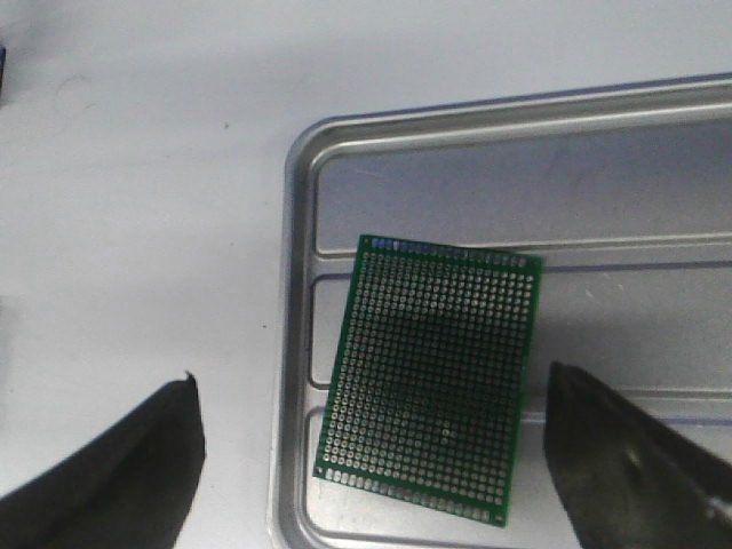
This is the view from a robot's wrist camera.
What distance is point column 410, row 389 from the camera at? approx. 0.180 meters
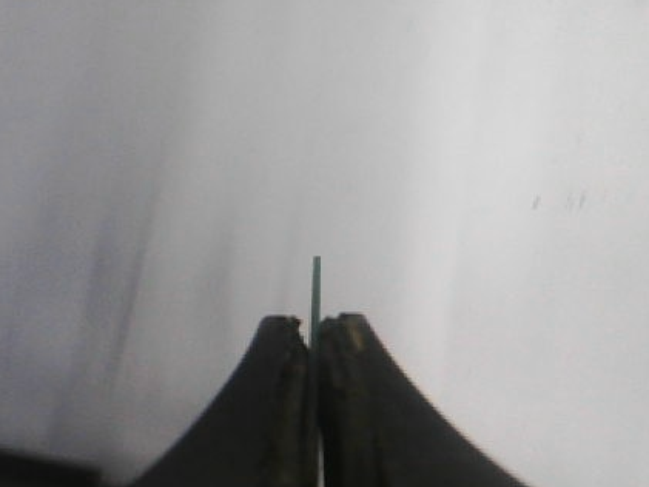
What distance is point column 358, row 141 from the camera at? approx. 0.291 meters
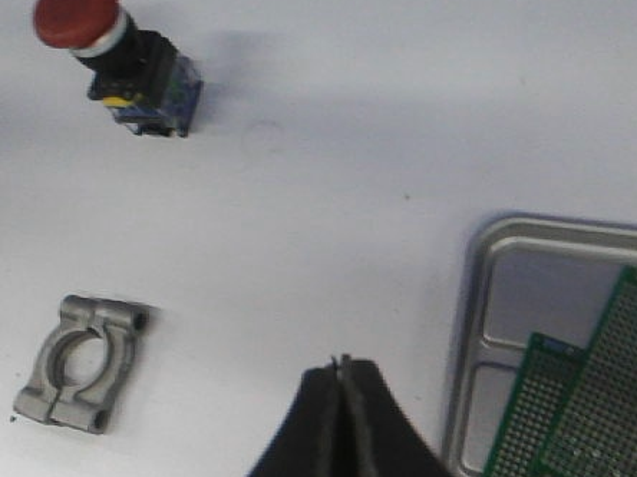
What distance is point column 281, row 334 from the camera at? approx. 0.284 meters
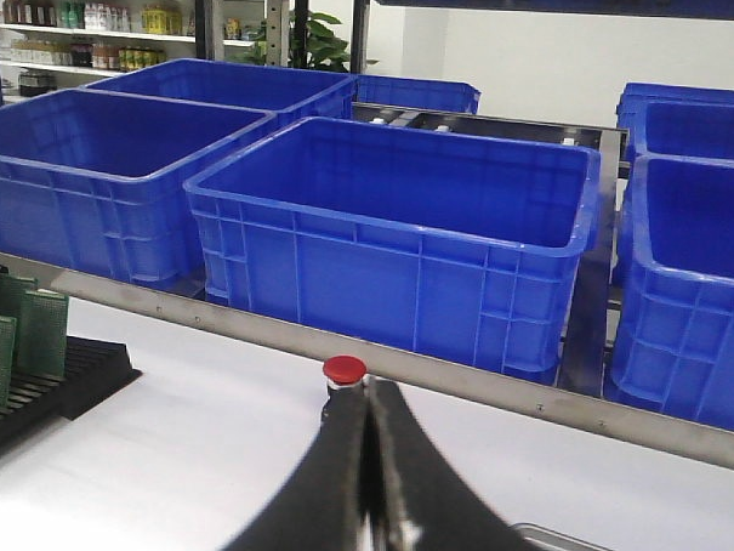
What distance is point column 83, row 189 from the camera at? approx. 0.711 meters
